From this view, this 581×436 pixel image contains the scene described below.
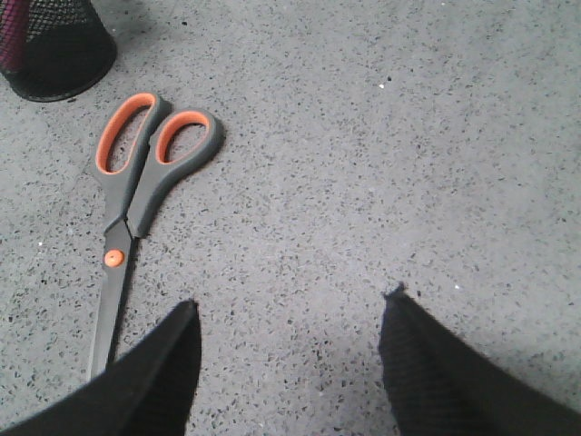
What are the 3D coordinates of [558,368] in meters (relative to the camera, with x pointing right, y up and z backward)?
(0.121, -0.073, -0.204)

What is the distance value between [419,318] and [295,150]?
0.197 m

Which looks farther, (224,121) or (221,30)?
(221,30)

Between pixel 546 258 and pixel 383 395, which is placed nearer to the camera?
pixel 383 395

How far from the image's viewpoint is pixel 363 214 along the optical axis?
254 millimetres

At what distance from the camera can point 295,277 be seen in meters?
0.239

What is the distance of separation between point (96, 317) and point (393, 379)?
0.182 m

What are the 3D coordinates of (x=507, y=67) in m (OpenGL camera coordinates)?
(0.144, 0.095, -0.301)

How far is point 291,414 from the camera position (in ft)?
0.673

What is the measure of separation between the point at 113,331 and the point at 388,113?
0.208 m

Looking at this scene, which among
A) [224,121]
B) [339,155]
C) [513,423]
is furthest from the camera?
[224,121]

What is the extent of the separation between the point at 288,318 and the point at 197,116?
14.5 cm

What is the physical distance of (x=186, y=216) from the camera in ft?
0.871

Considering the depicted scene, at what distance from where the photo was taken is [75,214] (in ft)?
0.898

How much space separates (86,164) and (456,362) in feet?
0.899

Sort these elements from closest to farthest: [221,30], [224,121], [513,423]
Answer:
[513,423] < [224,121] < [221,30]

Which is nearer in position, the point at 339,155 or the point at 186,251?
the point at 186,251

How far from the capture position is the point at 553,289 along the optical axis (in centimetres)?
22.3

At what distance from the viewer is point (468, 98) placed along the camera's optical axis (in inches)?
11.45

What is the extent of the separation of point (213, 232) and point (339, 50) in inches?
6.58

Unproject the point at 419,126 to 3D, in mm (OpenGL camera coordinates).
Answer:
(80, 52, -283)

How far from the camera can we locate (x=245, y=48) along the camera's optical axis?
1.107 ft

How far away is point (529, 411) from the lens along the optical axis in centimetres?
6.4
